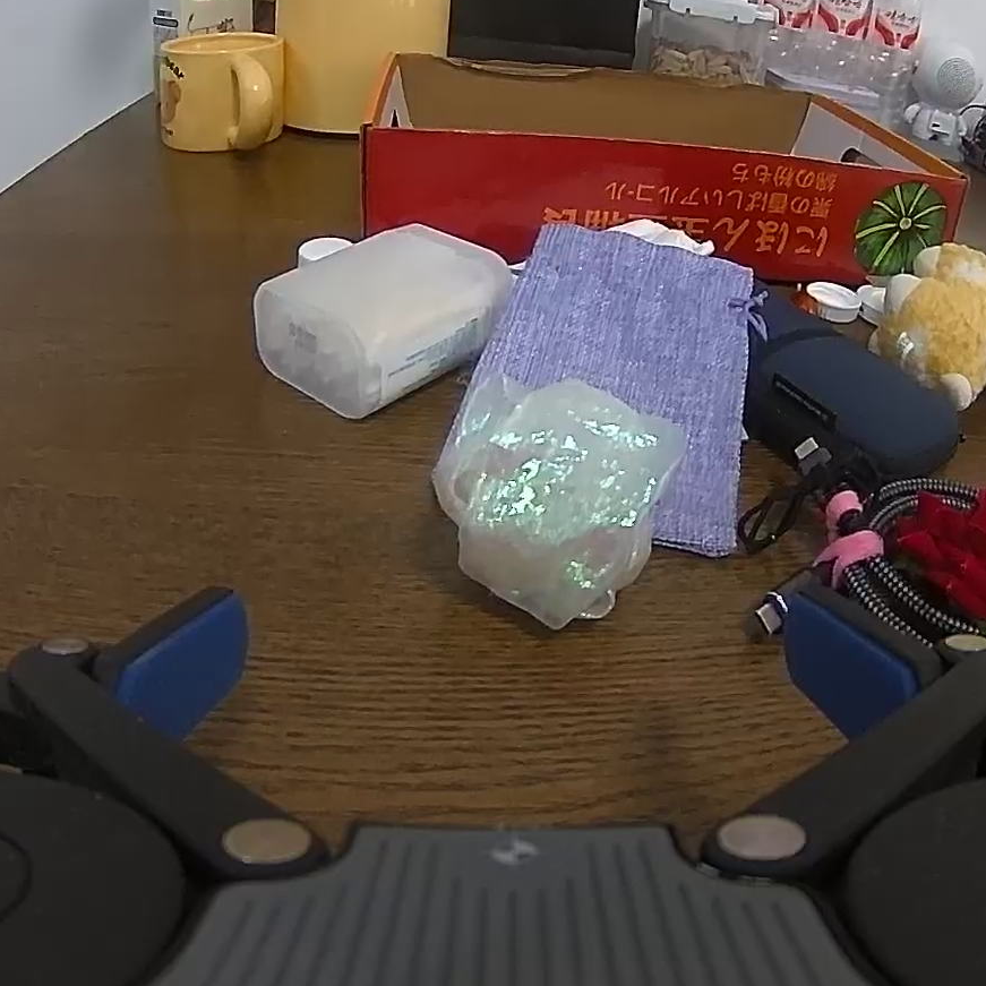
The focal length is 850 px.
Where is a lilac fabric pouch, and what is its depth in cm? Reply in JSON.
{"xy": [645, 322], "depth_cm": 32.5}
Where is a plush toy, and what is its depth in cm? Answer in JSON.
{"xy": [966, 322], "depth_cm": 31.9}
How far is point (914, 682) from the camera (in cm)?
9.8
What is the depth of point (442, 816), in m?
0.174
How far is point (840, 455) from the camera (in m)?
0.267
